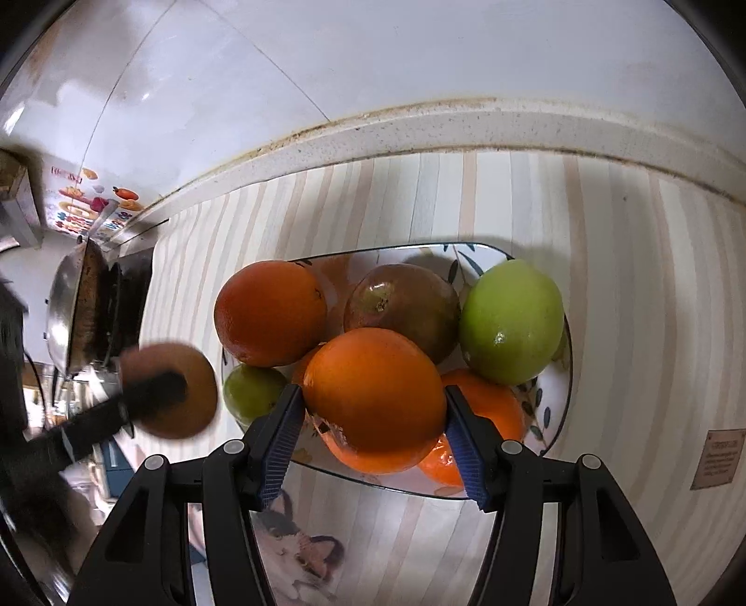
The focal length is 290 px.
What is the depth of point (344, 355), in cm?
10.6
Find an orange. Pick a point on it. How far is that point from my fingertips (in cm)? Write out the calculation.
Where the fingertips would meet: pixel (373, 396), depth ≈ 12.9 cm
Orange: pixel (374, 396), depth ≈ 9.6 cm
Ahead = object depth - fingertip depth = 9.6 - 12.9 = -3.3 cm
Right of the fingertips ≈ 0.0 cm
Down from the fingertips ≈ -0.9 cm
Straight-line distance = sqrt(ahead^2 + right^2 + down^2) = sqrt((-3.3)^2 + 0.0^2 + (-0.9)^2) = 3.4 cm
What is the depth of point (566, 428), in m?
0.14
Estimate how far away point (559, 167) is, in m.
0.17
